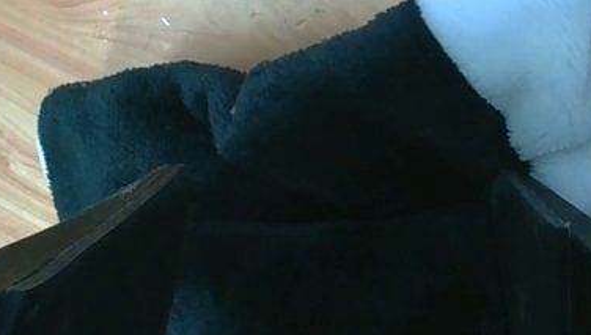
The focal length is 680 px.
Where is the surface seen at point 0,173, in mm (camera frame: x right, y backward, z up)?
(-123, -300, -2)

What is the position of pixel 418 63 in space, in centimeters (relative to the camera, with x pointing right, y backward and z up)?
(2.4, -12.8, 2.0)

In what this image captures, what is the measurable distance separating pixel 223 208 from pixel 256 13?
0.301ft

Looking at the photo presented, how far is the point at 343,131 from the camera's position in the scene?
14.5 centimetres

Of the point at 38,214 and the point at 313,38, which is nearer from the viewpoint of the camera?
the point at 313,38

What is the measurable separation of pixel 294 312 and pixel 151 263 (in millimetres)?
47

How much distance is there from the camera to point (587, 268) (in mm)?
88

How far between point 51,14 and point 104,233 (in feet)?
0.603

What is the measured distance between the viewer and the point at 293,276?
0.163 meters

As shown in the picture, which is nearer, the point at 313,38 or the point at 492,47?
the point at 492,47

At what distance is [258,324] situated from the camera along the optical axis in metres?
0.165

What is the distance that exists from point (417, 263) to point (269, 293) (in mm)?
35

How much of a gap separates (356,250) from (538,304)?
0.186ft

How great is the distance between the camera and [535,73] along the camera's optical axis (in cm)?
12.2

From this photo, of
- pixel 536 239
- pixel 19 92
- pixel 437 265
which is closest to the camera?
pixel 536 239

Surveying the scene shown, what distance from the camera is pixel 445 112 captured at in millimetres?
133

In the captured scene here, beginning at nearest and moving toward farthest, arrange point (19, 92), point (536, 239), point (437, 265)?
1. point (536, 239)
2. point (437, 265)
3. point (19, 92)

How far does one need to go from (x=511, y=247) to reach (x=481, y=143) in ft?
0.072

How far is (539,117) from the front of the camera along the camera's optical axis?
129 mm

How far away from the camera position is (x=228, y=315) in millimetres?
166

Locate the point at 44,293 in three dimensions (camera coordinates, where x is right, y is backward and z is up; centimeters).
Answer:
(-3.1, -8.9, -1.5)

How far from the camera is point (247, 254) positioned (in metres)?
0.165
